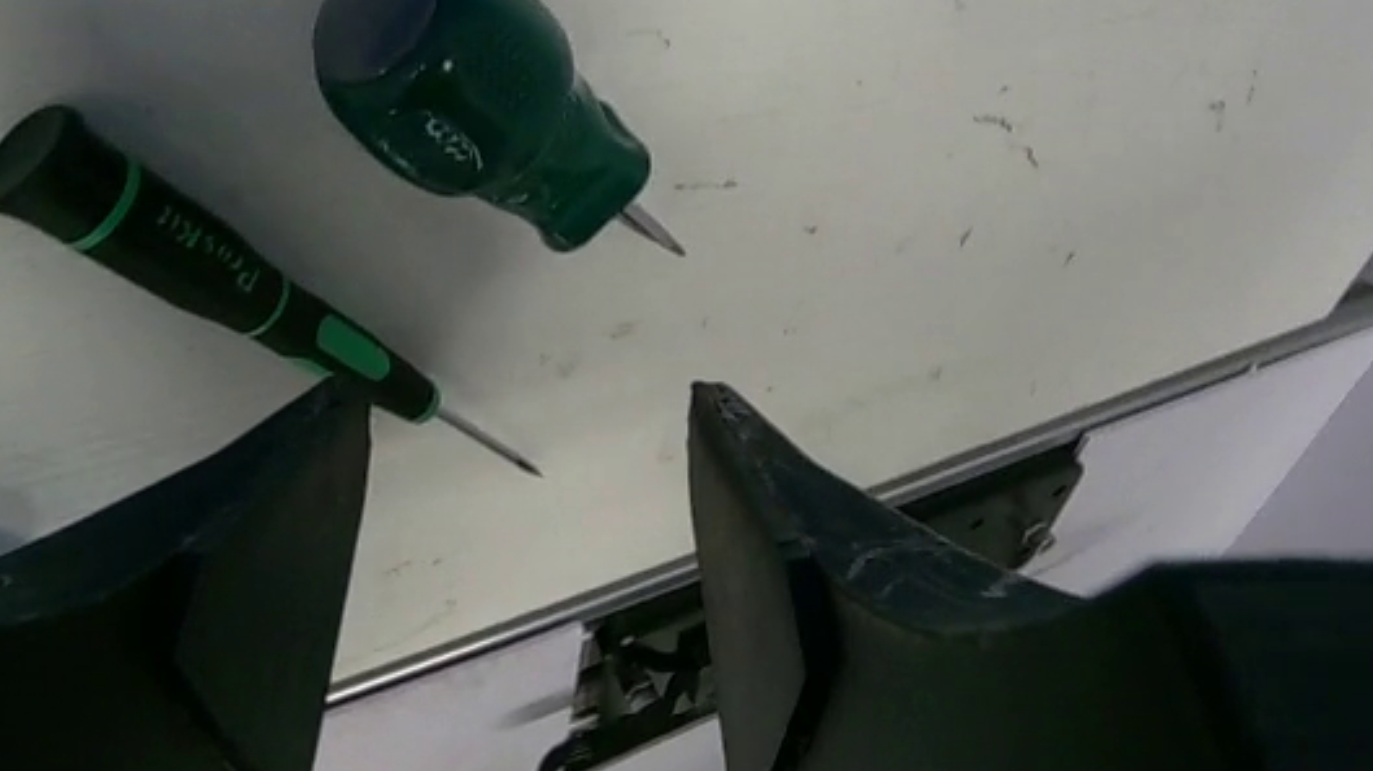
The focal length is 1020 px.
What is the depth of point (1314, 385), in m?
0.450
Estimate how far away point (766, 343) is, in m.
0.260
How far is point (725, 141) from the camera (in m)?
0.209
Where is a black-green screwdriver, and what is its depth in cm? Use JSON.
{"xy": [53, 175], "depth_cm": 14.1}
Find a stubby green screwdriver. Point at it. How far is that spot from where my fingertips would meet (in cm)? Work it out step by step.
Where the fingertips would meet: at (525, 402), depth: about 14.9 cm
Stubby green screwdriver: at (445, 68), depth: about 13.8 cm
Ahead = object depth - fingertip depth = 13.8 - 14.9 = -1.1 cm
Right of the fingertips: about -1.0 cm
Down from the fingertips: about -4.6 cm
Distance = sqrt(ahead^2 + right^2 + down^2) = sqrt((-1.1)^2 + (-1.0)^2 + (-4.6)^2) = 4.8 cm
